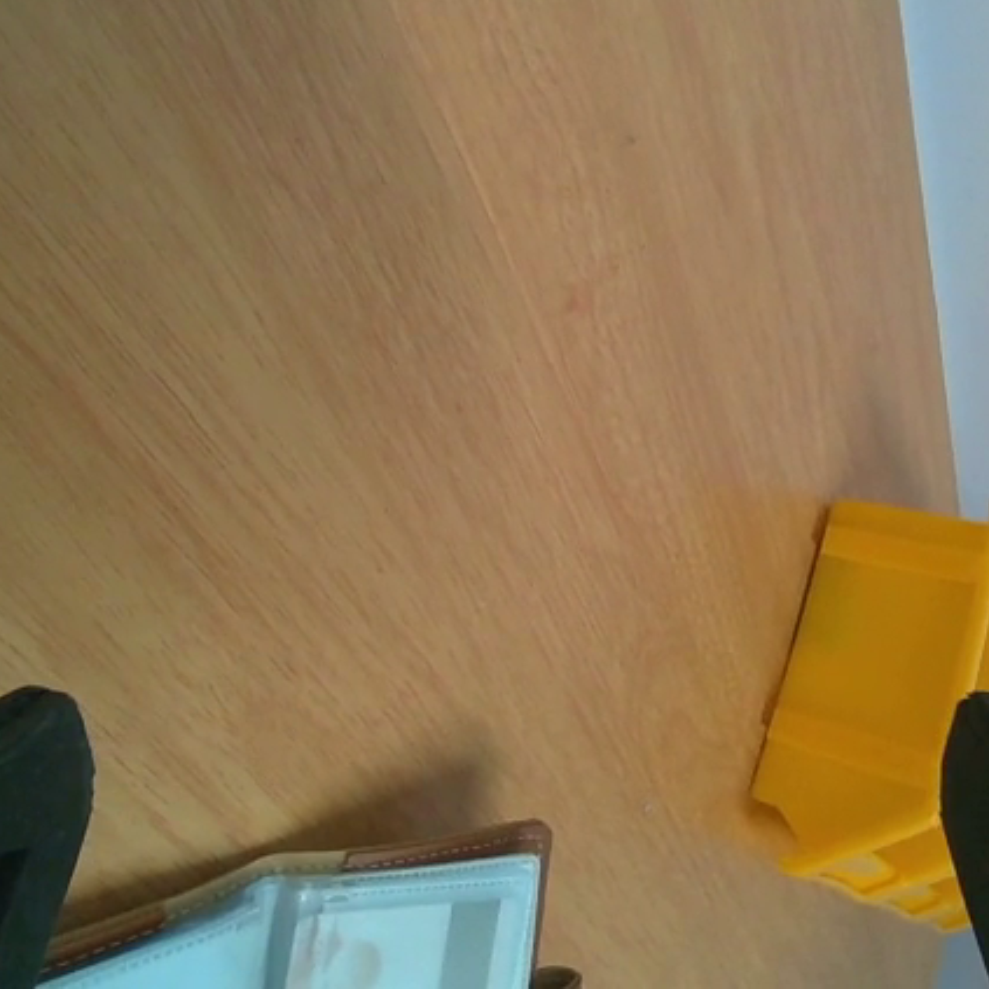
the yellow three-part bin @ <915, 709> depth along approach from fingertips: 0.22 m
the yellow three-part bin @ <915, 709> lateral side relative to the gripper: Right
